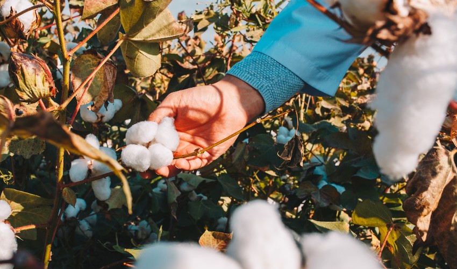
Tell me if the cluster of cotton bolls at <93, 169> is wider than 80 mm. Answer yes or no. no
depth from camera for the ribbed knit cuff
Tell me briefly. 861 mm from the camera.
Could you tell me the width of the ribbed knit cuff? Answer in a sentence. It's about 89 mm across.
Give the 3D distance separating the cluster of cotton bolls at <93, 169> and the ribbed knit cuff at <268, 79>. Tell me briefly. Roughly 273 mm in a straight line.
